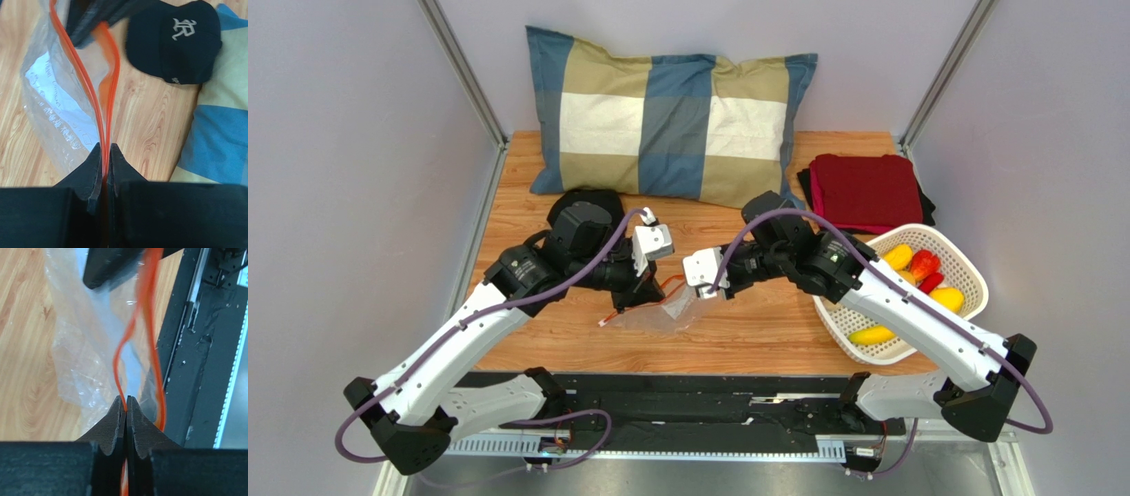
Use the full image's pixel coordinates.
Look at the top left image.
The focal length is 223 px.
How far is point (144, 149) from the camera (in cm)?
49.3
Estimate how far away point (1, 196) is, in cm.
3.4
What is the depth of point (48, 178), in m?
0.392
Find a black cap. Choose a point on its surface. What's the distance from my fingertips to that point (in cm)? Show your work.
Where the fingertips would meet: pixel (104, 148), depth: about 14.9 cm
Black cap: pixel (177, 41), depth: about 44.4 cm
Forward = object depth - fingertip depth = 44.4 - 14.9 = 29.5 cm
Right of the fingertips: about 14.6 cm
Down from the fingertips: about -18.1 cm
Straight-line distance = sqrt(forward^2 + right^2 + down^2) = sqrt(29.5^2 + 14.6^2 + (-18.1)^2) = 37.6 cm
